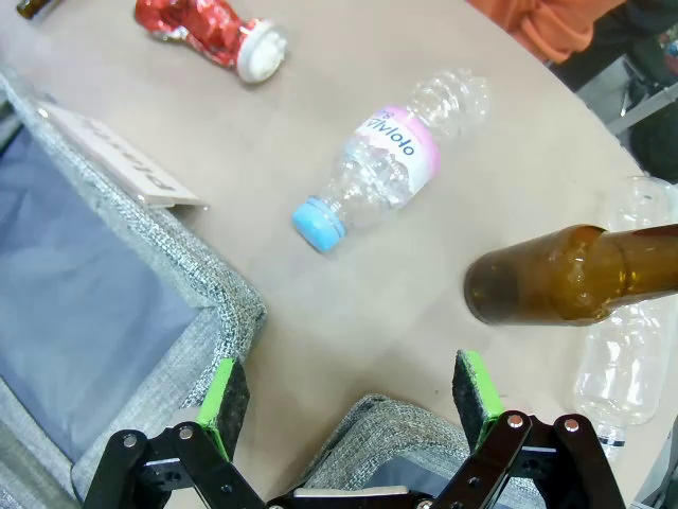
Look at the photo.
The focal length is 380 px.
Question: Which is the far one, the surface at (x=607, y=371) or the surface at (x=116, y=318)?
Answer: The surface at (x=607, y=371).

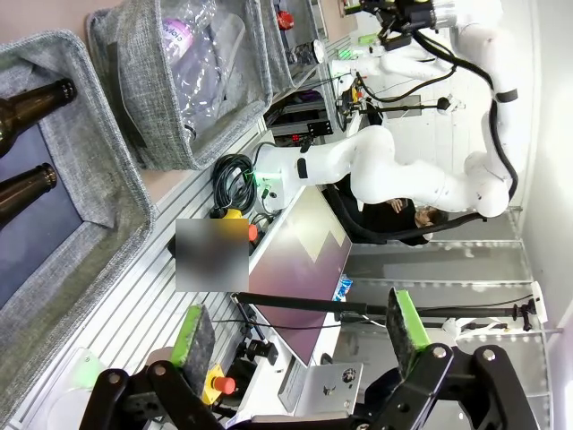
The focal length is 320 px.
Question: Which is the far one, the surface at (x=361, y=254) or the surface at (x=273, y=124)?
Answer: The surface at (x=361, y=254).

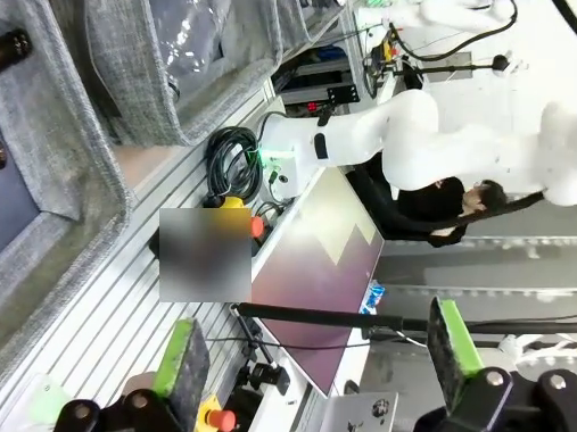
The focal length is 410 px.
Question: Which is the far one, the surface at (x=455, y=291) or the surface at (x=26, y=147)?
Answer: The surface at (x=455, y=291).

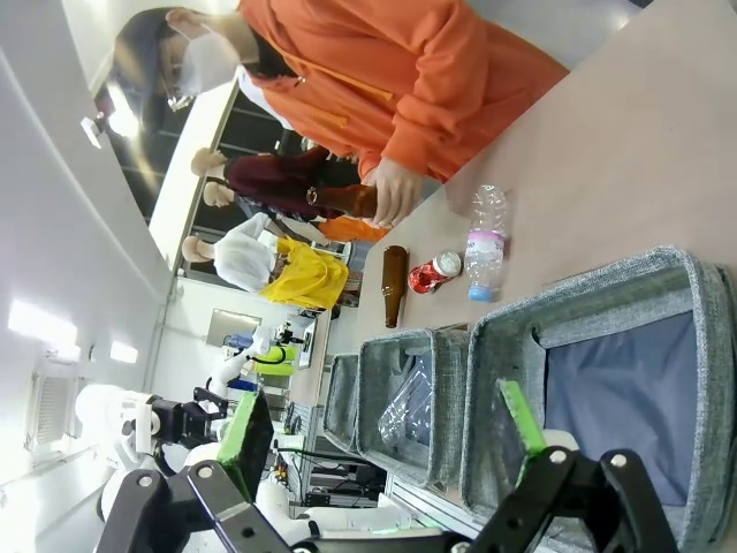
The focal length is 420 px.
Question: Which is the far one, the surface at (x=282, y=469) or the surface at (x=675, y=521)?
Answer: The surface at (x=282, y=469).

